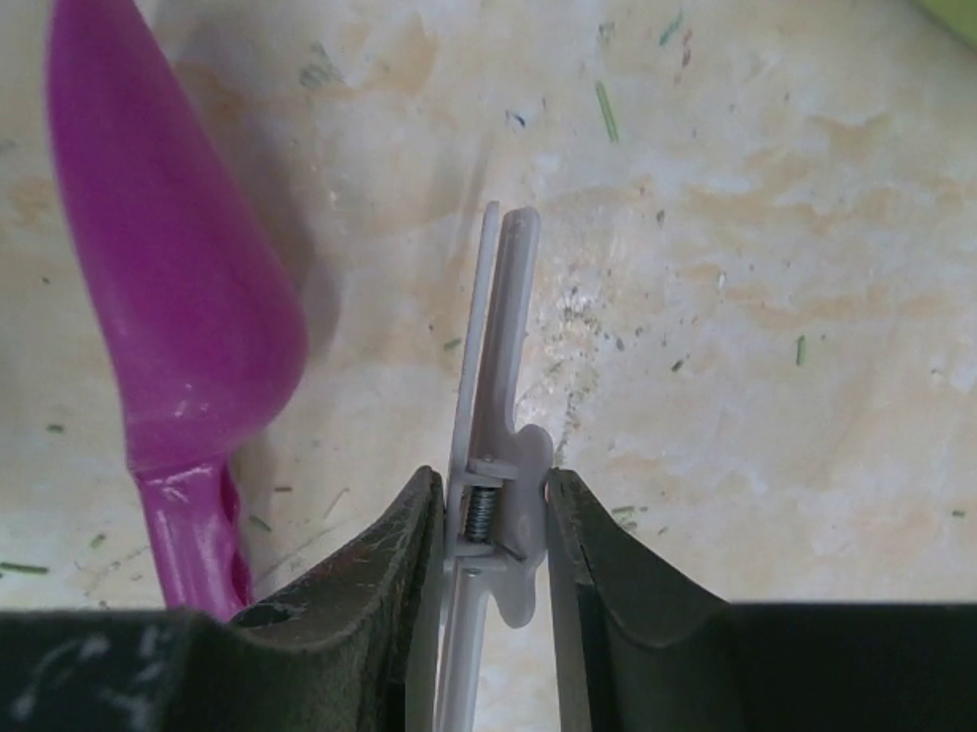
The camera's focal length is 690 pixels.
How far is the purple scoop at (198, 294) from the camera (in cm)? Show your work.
Real size ≈ 4.3 cm
Edges: (98, 320), (284, 273)
Apparent size = √((284 − 98)² + (320 − 273)²) = 192 px
Distance from the camera = focal length × real size / apparent size = 690 × 4.3 / 192 = 15.5 cm
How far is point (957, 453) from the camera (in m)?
0.26
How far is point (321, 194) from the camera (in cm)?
20.2
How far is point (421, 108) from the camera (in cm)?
19.8
